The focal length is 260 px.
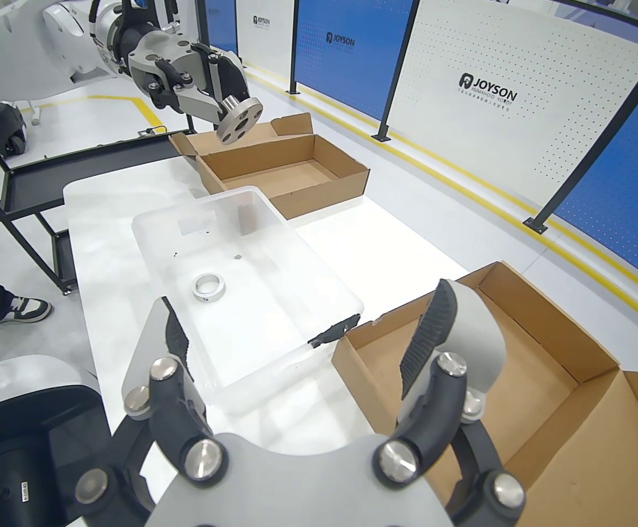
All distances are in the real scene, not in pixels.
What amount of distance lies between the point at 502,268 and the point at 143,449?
19.48 inches

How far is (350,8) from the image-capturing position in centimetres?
201.2

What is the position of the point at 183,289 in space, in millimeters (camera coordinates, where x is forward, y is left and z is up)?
(400, 213, -45)

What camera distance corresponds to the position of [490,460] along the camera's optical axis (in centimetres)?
6.8

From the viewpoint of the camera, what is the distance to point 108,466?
0.198 feet

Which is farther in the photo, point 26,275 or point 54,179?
point 26,275

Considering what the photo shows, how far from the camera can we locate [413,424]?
6.7cm

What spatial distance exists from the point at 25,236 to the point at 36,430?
54.48 inches

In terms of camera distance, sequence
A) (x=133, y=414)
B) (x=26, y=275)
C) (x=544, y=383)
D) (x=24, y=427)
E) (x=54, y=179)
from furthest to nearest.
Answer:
(x=26, y=275) > (x=54, y=179) > (x=24, y=427) > (x=544, y=383) > (x=133, y=414)

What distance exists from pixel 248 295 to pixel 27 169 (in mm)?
1468

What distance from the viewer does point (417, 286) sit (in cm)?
46.5

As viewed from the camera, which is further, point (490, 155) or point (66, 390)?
point (490, 155)

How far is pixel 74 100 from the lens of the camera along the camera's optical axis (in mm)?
2756

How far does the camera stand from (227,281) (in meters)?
0.421

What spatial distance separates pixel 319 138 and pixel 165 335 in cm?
70.4

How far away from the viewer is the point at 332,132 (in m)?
2.454

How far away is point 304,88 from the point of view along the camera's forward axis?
284.7cm

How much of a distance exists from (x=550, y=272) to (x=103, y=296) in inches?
82.15

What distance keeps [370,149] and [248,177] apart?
1935mm

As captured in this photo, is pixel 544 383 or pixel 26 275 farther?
pixel 26 275

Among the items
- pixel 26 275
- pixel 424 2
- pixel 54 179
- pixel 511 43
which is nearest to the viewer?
pixel 54 179

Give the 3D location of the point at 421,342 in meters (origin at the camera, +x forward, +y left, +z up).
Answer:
(0.094, -0.037, -0.029)

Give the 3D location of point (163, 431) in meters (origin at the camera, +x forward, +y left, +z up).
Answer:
(0.062, 0.039, -0.043)
